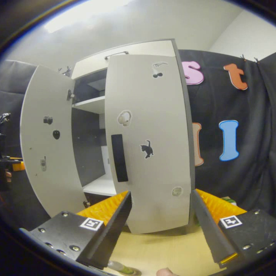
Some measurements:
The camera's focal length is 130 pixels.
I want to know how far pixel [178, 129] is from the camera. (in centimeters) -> 38.1cm
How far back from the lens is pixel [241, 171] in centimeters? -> 64.8cm
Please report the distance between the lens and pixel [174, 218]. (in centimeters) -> 38.9cm
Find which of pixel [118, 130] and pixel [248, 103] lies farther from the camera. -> pixel [248, 103]
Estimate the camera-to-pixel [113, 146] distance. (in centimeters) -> 36.2cm
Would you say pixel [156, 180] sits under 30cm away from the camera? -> no
